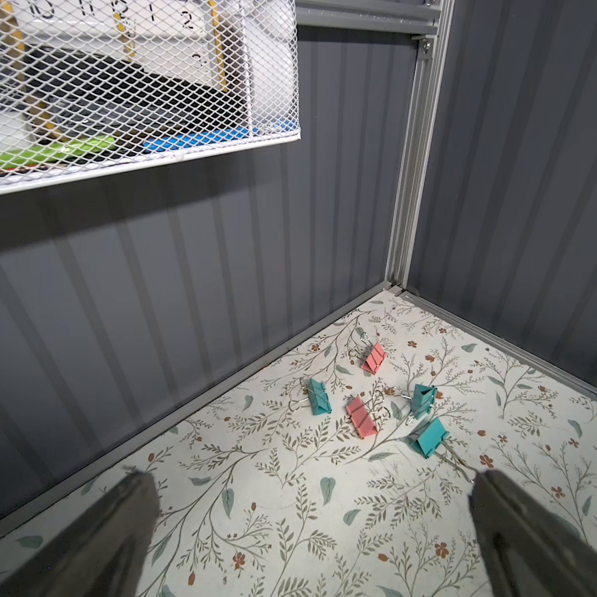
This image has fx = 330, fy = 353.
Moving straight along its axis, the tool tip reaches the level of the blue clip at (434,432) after 10.3 in.
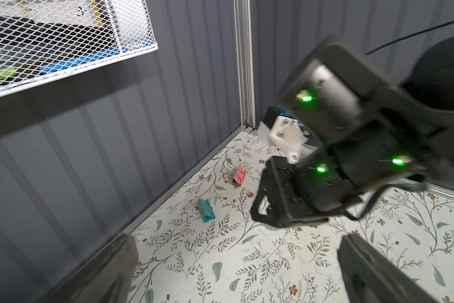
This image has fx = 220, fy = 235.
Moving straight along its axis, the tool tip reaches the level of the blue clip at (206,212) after 11.0 in.
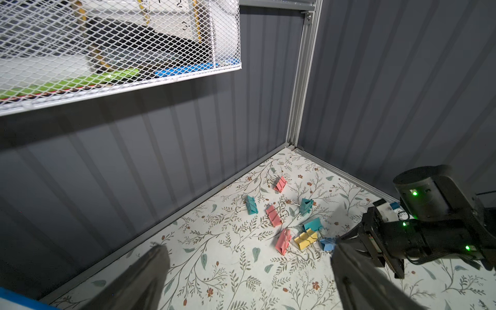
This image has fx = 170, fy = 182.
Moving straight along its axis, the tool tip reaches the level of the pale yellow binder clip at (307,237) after 8.8 in.
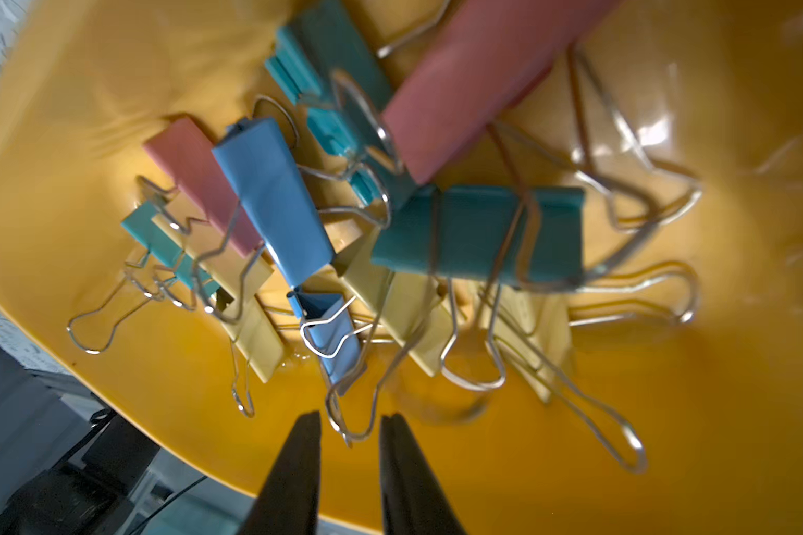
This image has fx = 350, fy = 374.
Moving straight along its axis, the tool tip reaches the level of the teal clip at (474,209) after 1.1 in.
